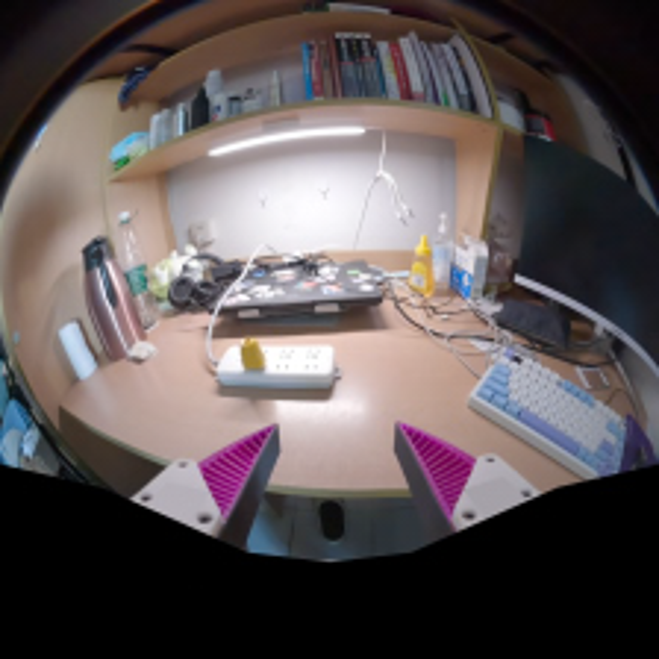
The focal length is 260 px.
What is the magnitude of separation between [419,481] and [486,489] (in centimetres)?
3.6

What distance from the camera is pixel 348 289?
513 millimetres

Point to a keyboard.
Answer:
(551, 407)

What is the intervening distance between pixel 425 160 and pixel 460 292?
1.614ft

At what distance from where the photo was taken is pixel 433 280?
1.961ft

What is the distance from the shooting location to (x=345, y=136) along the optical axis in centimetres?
67.6

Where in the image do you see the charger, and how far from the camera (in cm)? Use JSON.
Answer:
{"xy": [251, 357], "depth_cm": 34.5}

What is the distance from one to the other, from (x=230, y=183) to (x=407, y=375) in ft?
2.79

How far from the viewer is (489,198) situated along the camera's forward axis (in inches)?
17.78

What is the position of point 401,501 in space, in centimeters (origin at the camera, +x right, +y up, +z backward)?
(28.5, -68.9, -82.6)

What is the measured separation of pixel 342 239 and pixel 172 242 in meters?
0.64

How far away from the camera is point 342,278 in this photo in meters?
0.57

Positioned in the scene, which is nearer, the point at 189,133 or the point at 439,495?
the point at 439,495

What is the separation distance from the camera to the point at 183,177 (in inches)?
29.02

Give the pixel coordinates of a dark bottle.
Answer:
(107,295)

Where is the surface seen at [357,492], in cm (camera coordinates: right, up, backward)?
(2.8, -17.0, -22.6)

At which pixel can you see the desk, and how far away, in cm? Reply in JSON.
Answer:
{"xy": [148, 413], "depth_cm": 31.3}

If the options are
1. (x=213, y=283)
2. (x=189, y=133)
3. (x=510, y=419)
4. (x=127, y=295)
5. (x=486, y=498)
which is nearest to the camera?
(x=486, y=498)

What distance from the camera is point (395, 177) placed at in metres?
0.74

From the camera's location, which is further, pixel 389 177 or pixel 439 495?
pixel 389 177

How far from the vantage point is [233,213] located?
82.6cm

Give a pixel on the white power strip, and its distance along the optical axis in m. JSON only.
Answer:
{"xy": [275, 369], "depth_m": 0.360}
